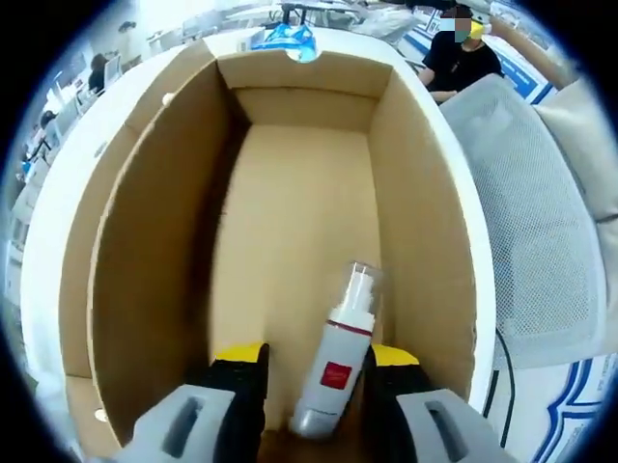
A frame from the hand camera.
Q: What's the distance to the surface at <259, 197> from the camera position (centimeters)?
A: 15.2 cm
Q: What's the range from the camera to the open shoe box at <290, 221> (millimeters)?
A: 149 mm
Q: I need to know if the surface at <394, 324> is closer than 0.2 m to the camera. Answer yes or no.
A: yes
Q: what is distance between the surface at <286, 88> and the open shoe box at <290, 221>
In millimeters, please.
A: 124 mm
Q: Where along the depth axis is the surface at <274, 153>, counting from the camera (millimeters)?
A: 166 mm
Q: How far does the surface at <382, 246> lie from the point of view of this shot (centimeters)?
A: 15.0 cm
